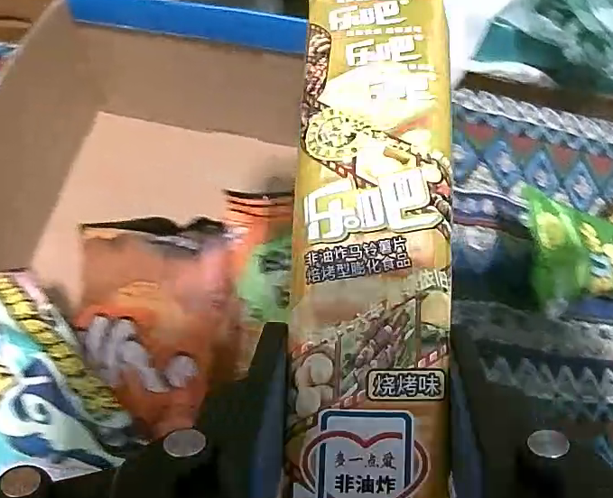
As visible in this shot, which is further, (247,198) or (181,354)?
(247,198)

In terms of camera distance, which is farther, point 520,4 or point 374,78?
point 520,4

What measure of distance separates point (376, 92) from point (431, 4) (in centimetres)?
3.3

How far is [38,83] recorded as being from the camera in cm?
28.1

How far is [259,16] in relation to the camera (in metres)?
0.27

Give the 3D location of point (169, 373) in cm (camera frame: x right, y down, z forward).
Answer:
(-6.1, 5.5, 23.5)

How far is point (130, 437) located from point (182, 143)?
211 millimetres

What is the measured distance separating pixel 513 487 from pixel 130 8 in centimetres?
29.9

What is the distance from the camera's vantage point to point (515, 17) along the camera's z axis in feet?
1.45

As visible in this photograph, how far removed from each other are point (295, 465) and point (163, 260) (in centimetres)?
18.3

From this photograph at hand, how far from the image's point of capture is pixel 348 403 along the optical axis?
10.5cm

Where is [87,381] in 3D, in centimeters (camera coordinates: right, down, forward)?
(-9.2, 5.6, 21.4)

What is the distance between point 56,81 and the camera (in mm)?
301

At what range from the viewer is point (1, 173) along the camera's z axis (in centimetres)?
26.6

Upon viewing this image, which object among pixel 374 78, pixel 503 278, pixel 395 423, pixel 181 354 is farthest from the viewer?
pixel 503 278

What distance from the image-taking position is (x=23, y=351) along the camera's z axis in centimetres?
20.6

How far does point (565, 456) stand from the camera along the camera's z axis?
0.07 metres

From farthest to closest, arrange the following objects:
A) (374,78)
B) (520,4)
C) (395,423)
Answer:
1. (520,4)
2. (374,78)
3. (395,423)

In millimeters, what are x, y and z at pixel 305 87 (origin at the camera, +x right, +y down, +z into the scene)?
(-1, -40, 134)

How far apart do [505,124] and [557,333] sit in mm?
156

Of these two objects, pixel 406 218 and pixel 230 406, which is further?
pixel 406 218

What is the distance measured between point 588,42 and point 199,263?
1.264ft

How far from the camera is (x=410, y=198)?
0.12 m
